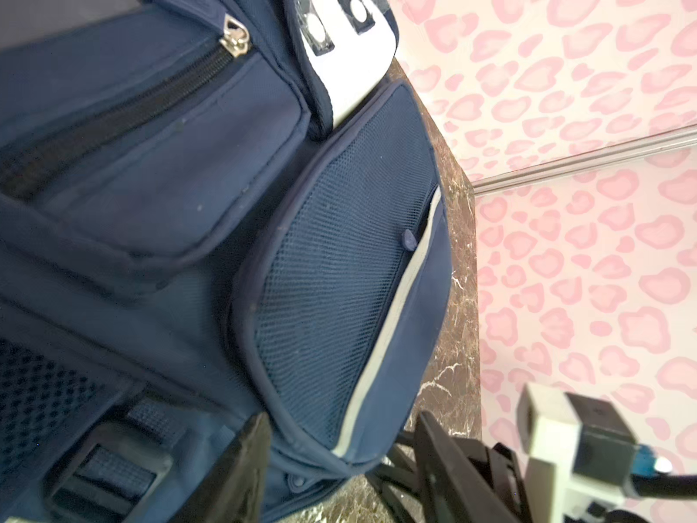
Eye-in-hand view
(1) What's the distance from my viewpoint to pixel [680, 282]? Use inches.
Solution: 24.5 in
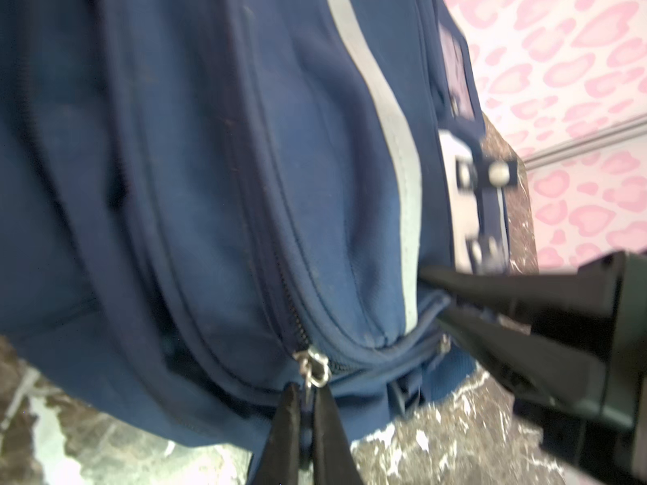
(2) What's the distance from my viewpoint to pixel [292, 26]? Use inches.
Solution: 4.2 in
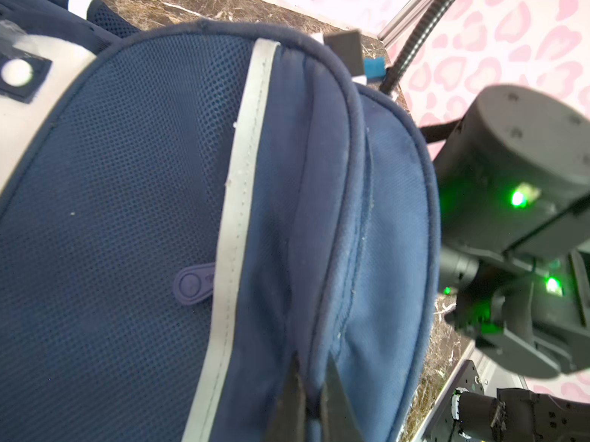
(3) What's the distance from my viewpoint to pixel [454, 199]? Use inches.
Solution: 4.4 in
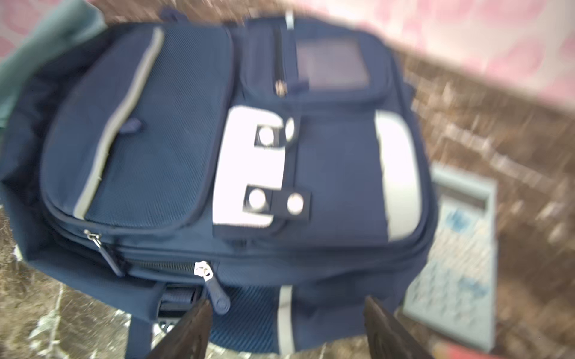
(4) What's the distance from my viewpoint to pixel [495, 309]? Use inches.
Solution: 8.1 in
